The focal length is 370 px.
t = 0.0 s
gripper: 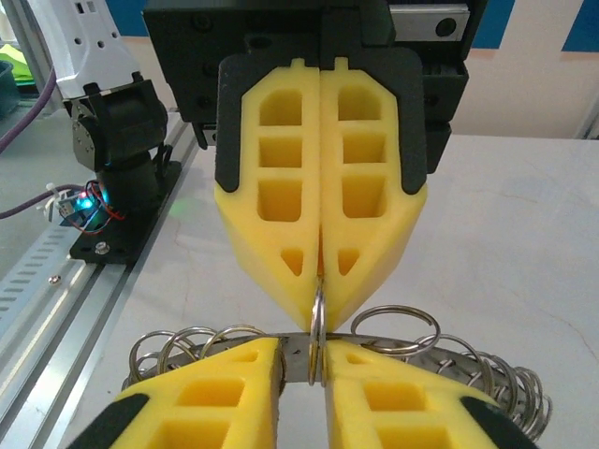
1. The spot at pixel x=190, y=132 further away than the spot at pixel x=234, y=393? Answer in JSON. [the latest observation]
{"value": true}
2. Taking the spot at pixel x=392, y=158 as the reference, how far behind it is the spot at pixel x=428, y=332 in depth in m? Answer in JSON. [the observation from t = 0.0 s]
{"value_m": 0.234}
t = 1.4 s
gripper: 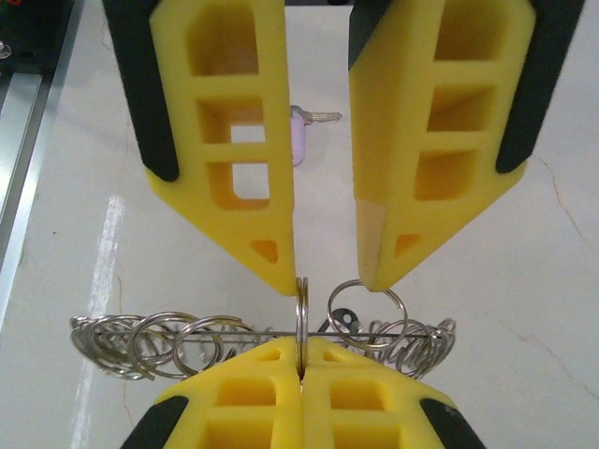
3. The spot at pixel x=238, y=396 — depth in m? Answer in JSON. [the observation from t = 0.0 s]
{"value_m": 0.072}
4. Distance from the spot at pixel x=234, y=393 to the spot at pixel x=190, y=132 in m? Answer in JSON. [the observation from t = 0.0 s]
{"value_m": 0.604}
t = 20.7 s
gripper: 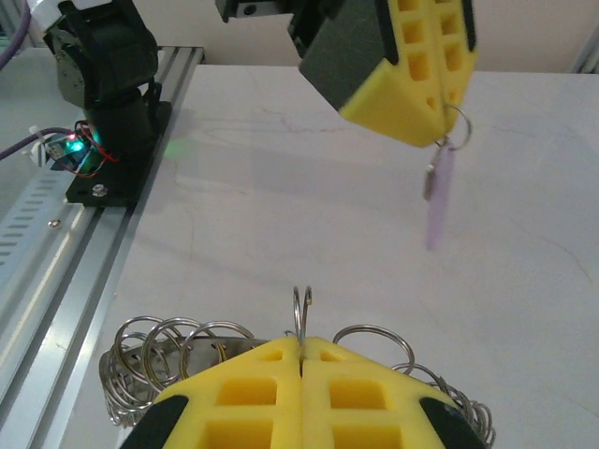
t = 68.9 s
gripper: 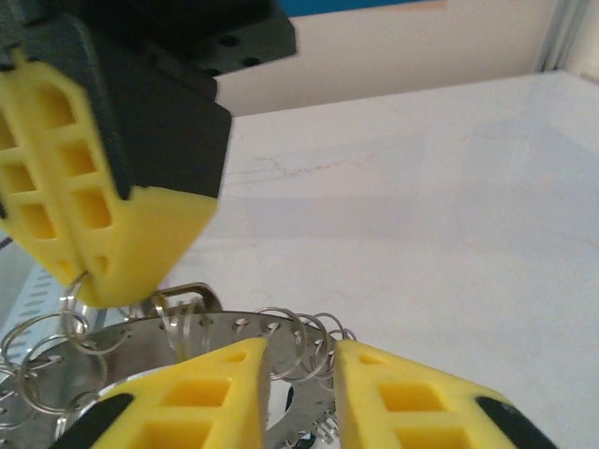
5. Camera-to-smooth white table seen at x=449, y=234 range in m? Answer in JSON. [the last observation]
{"value_m": 0.364}
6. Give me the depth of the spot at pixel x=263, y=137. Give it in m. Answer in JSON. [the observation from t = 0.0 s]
{"value_m": 0.089}
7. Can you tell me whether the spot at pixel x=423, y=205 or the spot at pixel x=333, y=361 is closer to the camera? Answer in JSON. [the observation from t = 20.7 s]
{"value": "spot at pixel x=333, y=361"}
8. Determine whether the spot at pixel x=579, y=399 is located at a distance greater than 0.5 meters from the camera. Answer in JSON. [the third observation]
{"value": false}
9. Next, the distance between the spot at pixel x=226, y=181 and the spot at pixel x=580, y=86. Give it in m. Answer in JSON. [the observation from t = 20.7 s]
{"value_m": 0.613}
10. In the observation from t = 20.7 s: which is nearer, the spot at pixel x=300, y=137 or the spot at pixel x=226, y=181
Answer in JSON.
{"value": "spot at pixel x=226, y=181"}
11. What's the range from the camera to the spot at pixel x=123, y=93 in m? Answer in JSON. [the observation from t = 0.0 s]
{"value_m": 0.344}
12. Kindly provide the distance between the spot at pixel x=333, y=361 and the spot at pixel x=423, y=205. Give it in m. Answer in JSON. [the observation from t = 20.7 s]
{"value_m": 0.333}
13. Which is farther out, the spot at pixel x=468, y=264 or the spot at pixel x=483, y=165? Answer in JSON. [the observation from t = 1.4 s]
{"value": "spot at pixel x=468, y=264"}
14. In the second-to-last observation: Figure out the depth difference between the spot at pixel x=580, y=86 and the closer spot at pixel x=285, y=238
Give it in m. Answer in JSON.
{"value_m": 0.261}
